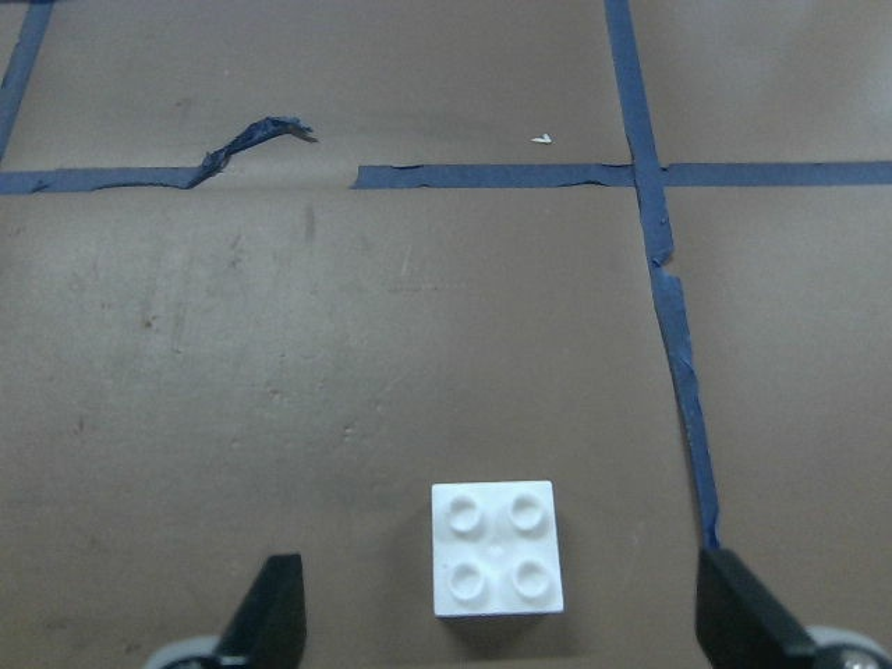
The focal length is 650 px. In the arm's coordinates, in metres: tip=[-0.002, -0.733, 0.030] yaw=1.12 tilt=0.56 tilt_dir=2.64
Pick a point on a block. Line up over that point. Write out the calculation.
Block: pixel (496, 560)
Where the gripper would land: (496, 567)
Offset right in the picture ≈ 0.000 m
Offset up in the picture ≈ 0.001 m
Picture right, in the arm's axes = (cos(yaw), sin(yaw)) = (cos(1.12), sin(1.12)) = (0.436, 0.900)
Picture up, in the arm's axes = (-sin(yaw), cos(yaw)) = (-0.900, 0.436)
Move = offset right · picture right + offset up · picture up = 0.000 · (0.436, 0.900) + 0.001 · (-0.900, 0.436) = (-0.001, 0.000) m
Target = tip + move = (-0.002, -0.733) + (-0.001, 0.000) = (-0.003, -0.733) m
Length of the move = √((-0.001)² + 0.000²) = 0.001 m
Lined up before moving (within 0.02 m)? 0.001 < 0.02, so yes
